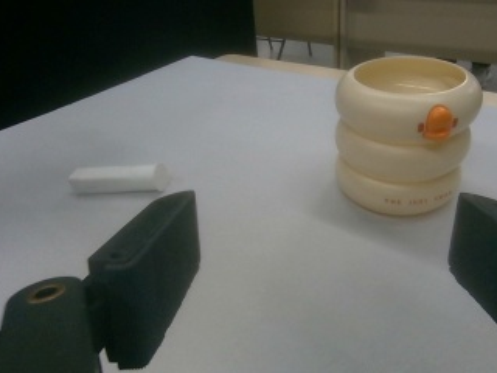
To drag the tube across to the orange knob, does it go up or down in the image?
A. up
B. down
A.
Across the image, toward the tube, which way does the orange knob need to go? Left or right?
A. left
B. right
A.
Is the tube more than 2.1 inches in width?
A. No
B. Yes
A.
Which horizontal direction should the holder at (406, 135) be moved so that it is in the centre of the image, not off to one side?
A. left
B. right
A.
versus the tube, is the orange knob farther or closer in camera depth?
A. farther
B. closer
B.
